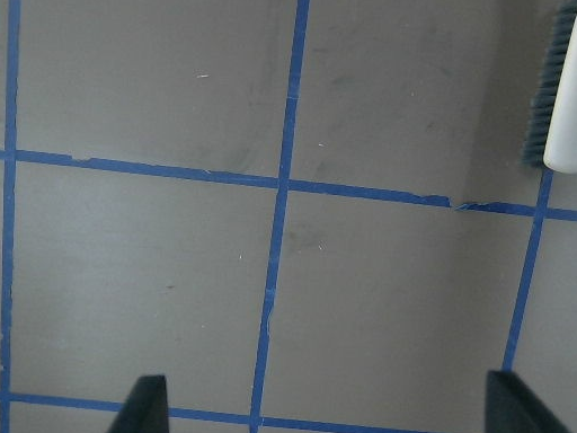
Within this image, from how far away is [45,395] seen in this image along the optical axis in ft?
1.692

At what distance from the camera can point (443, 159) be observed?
0.469 m

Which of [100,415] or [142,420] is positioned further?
[100,415]

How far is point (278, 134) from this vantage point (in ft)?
1.516

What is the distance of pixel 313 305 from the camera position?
0.499 meters

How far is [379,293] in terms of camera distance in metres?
0.497

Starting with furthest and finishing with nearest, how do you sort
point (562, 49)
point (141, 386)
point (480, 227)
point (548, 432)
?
point (480, 227), point (562, 49), point (141, 386), point (548, 432)

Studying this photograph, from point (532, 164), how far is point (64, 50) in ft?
1.389

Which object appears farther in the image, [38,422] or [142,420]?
[38,422]

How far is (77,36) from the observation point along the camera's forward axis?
441 millimetres

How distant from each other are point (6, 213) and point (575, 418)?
0.584m

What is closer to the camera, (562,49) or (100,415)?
(562,49)

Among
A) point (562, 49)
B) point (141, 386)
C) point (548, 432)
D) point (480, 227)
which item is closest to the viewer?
point (548, 432)

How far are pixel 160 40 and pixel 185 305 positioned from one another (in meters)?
0.241

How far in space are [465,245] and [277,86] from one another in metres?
0.226

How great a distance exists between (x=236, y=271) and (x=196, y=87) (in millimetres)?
171

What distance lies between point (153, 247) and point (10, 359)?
0.596 ft

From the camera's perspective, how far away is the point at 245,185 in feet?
1.548

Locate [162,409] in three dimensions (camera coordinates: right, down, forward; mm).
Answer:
(-34, 52, 143)

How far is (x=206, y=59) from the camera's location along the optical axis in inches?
17.58

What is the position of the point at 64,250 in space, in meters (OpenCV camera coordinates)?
(-0.207, 0.032, 0.483)

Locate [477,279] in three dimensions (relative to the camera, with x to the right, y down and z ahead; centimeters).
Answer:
(17.7, 5.9, 49.6)

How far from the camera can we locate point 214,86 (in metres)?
0.452
